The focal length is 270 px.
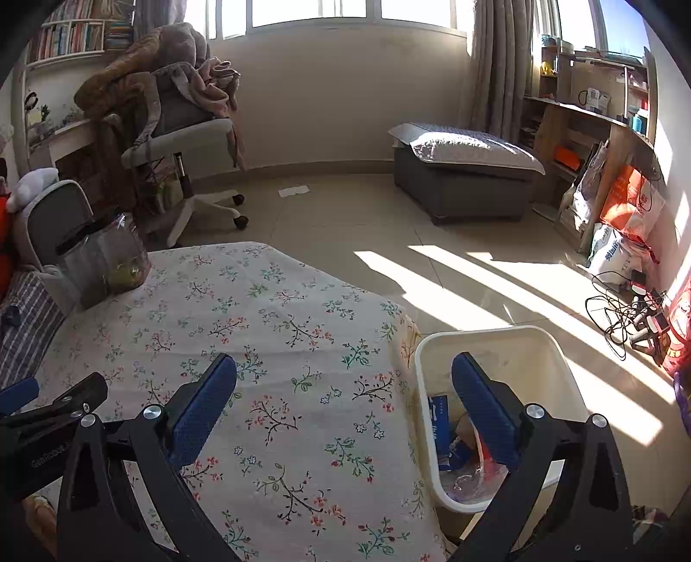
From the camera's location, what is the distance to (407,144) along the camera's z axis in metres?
1.060

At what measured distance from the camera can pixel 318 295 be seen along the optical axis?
1.266ft

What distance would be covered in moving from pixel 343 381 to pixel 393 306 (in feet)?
0.488

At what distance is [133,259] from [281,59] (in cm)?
149.9

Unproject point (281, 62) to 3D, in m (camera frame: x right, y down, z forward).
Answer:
(-0.387, -1.323, 1.165)

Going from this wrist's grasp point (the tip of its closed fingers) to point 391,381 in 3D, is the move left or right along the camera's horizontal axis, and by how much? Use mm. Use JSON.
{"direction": "right", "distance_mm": 47}

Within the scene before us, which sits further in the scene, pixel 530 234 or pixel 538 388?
pixel 530 234

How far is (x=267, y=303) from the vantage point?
37.2cm

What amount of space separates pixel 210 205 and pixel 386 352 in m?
1.102

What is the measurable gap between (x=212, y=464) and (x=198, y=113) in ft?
3.673

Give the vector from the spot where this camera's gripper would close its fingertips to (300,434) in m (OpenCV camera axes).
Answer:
(-0.043, 0.104, 0.088)

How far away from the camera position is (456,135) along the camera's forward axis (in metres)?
0.918

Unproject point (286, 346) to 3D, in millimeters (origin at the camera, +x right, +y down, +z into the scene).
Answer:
(-69, 74, 300)

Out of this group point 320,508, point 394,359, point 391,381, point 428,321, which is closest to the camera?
point 320,508

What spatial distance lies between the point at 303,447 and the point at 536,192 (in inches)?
72.76

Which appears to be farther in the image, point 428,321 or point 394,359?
point 428,321

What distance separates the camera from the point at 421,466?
0.662 feet

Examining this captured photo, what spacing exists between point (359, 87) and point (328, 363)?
1625 mm

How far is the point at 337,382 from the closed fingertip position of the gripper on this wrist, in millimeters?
145

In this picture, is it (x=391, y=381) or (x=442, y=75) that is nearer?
(x=391, y=381)

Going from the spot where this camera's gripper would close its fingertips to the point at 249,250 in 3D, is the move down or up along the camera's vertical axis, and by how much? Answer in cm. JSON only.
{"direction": "up", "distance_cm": 9.7}

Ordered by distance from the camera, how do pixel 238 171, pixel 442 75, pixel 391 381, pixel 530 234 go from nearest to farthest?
pixel 391 381
pixel 530 234
pixel 442 75
pixel 238 171

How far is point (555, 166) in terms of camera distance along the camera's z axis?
114.3 centimetres

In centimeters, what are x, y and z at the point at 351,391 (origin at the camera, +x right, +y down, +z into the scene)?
(0.6, 10.7, 24.9)

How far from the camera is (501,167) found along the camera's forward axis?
90.9cm

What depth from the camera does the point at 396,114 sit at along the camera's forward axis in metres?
1.404

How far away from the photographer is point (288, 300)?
376 millimetres
